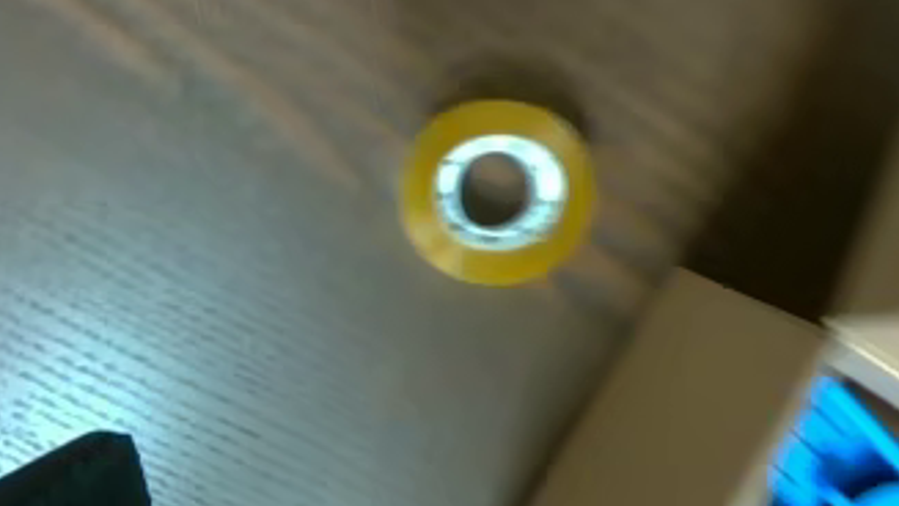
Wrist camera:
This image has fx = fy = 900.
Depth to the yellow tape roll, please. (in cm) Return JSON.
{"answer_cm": 27.2}
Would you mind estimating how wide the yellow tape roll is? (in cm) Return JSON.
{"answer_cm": 5.9}
